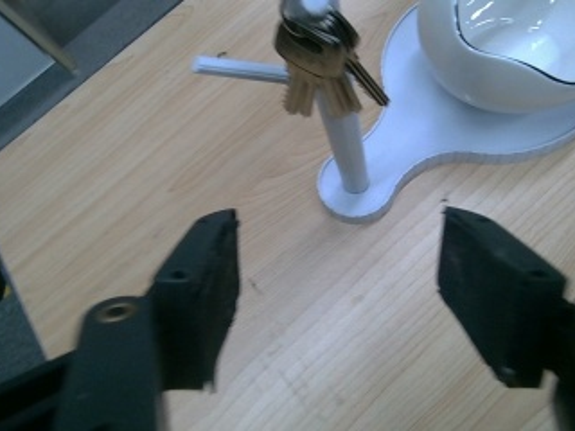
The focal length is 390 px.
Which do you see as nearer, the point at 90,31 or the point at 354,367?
the point at 354,367

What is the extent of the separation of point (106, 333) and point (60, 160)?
38.9cm

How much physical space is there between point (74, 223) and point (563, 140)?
1.324 feet

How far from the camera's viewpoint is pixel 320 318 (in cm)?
27.7

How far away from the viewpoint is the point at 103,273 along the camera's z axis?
336 mm

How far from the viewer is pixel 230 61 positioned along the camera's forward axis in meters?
0.169

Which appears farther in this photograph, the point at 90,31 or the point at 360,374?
the point at 90,31

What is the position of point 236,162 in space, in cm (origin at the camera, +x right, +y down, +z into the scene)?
(-4.4, -4.6, 34.0)

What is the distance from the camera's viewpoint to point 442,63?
0.800 feet

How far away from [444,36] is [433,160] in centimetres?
9.0

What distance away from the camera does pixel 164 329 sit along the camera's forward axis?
0.244 feet

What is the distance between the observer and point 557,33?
0.923ft

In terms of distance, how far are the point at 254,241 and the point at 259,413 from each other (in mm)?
124

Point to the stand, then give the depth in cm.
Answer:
[351,169], 25.7 cm

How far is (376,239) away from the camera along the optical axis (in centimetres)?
28.6

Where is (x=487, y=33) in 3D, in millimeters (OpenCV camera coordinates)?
(157, -143, 298)

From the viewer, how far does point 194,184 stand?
1.126ft

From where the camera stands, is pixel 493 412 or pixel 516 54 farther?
pixel 516 54
